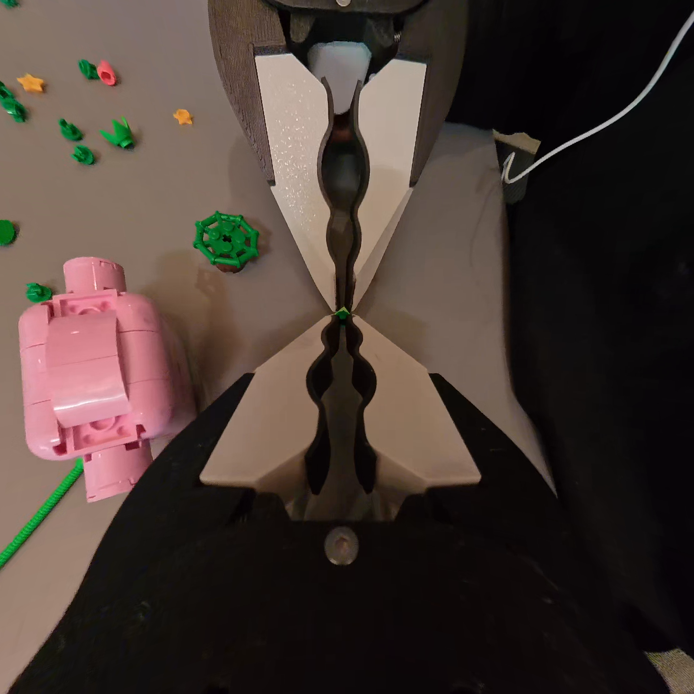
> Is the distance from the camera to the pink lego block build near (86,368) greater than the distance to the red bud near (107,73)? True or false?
false
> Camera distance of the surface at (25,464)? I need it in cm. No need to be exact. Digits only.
11
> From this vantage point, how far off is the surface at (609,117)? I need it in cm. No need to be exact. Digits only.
17
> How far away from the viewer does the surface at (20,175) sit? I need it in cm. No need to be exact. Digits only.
14
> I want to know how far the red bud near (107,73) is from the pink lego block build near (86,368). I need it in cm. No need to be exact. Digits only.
18
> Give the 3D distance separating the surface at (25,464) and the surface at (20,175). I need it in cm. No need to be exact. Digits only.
13
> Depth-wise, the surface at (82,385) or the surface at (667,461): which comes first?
surface at (82,385)
